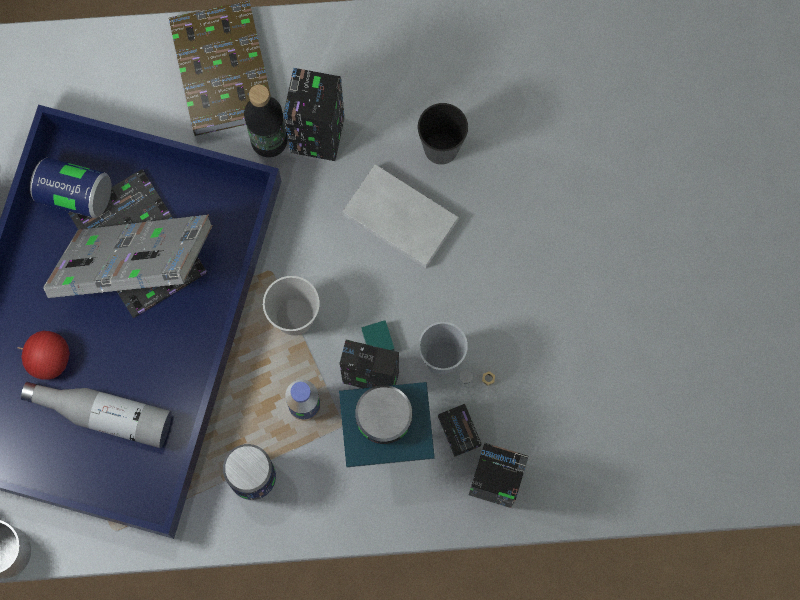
[request] Compute the depth of the box at pixel (400, 216) in camera coordinates. [cm] A rough figure will do. Just the number.
[reply] 298
[request] Looking at this photo, what's the depth of the can at pixel (383, 414) in cm? A rough figure will do. Just the number.
[reply] 276
[request] how far away is pixel (35, 1) from the camera in this shot
[cm] A rough figure will do. Just the number.
[reply] 399
[request] Pixel (296, 0) vs pixel (4, 547), which is nearer the lens?
[reply] pixel (4, 547)
